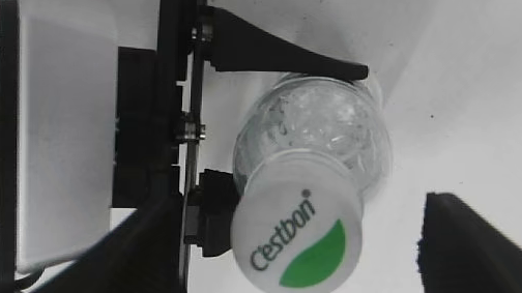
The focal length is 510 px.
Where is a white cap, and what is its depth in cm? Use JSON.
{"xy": [299, 210], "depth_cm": 11.6}
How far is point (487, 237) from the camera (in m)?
0.096
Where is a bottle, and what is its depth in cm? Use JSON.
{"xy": [290, 177], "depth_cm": 12.0}
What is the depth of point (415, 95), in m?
0.287
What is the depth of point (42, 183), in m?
0.124
